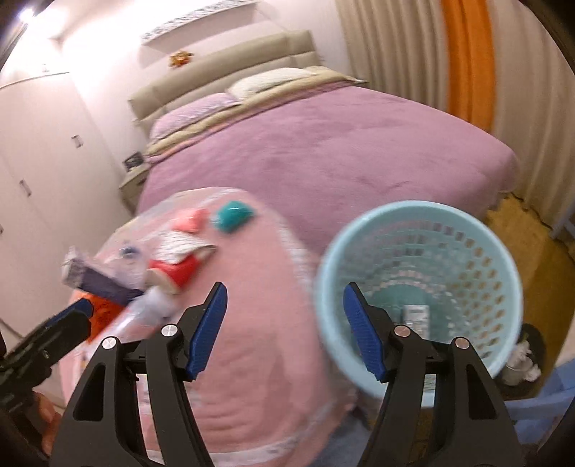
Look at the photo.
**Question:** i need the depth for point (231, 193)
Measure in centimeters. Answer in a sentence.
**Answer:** In camera coordinates, point (231, 193) has a depth of 38 centimeters.

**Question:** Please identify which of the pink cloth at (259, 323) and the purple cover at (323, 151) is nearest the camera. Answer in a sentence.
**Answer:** Measured from the camera, the closer of the pink cloth at (259, 323) and the purple cover at (323, 151) is the pink cloth.

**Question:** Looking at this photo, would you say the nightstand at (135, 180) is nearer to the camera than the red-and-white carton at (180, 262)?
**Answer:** no

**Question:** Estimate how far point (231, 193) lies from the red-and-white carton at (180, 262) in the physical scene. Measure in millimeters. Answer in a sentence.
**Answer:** The red-and-white carton at (180, 262) and point (231, 193) sit about 168 millimeters from each other.

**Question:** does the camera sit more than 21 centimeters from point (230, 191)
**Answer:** yes

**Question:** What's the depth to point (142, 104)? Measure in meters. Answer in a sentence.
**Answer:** Point (142, 104) has a depth from the camera of 1.47 meters.

